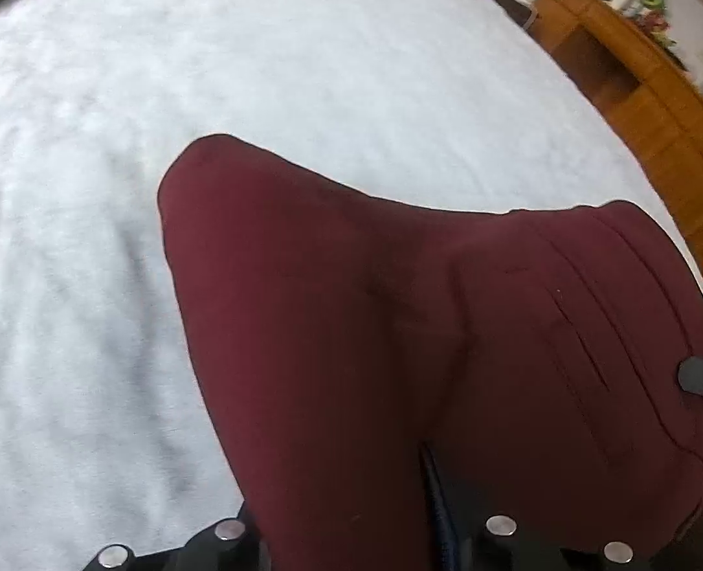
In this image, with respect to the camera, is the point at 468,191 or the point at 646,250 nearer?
the point at 646,250

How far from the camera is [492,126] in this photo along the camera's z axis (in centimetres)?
42.6

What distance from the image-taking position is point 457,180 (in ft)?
1.08

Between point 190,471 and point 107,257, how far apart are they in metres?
0.13

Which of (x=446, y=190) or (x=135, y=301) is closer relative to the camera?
(x=135, y=301)

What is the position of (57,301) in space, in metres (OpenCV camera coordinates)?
(-0.161, 0.001, 0.176)

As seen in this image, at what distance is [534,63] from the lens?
70.6cm

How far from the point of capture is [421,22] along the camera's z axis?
1.854 feet

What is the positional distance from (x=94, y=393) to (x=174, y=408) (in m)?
0.04

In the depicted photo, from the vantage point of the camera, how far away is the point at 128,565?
56mm

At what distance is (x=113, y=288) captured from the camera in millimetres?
194

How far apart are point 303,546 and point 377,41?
0.54m

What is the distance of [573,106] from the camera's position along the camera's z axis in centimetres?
64.6

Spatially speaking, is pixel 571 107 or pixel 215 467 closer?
pixel 215 467

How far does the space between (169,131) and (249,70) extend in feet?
0.39

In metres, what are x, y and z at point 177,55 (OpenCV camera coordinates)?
(-0.162, -0.226, 0.311)

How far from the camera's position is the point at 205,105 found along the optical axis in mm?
281
